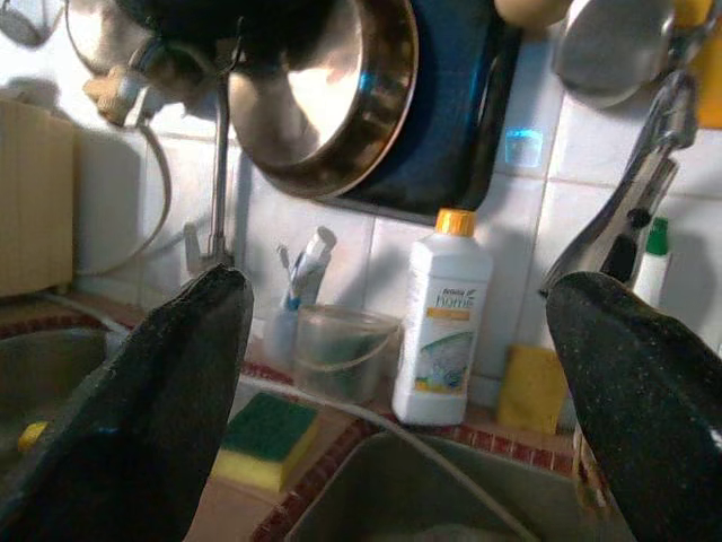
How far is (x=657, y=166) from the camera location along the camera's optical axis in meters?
0.278

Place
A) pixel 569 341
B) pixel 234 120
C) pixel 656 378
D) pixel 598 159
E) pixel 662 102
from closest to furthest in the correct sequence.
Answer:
pixel 656 378
pixel 569 341
pixel 662 102
pixel 598 159
pixel 234 120

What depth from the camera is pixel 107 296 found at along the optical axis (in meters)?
0.748

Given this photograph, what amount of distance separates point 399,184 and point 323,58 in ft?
0.503

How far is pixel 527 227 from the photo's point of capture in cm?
50.5

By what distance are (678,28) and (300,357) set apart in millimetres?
460

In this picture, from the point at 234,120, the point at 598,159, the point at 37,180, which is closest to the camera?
the point at 598,159

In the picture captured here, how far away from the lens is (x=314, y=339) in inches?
19.07

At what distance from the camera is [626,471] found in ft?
0.245

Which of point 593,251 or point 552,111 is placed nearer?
point 593,251

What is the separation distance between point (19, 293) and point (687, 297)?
0.844m

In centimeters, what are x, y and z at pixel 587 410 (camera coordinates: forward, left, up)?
(8.7, -4.4, -2.9)

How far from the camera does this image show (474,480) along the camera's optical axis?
0.458 meters

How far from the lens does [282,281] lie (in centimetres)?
62.5

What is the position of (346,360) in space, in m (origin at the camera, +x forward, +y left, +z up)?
(0.476, 0.013, -0.102)

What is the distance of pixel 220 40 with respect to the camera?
0.529 m

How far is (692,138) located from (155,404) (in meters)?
0.344

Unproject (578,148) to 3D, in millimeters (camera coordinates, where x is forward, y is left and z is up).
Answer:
(480, -233, 121)

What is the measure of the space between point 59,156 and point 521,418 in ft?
2.402

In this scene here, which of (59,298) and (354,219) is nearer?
(354,219)

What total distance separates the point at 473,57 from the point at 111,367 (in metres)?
0.476

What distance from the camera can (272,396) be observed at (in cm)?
44.0

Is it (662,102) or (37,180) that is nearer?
(662,102)
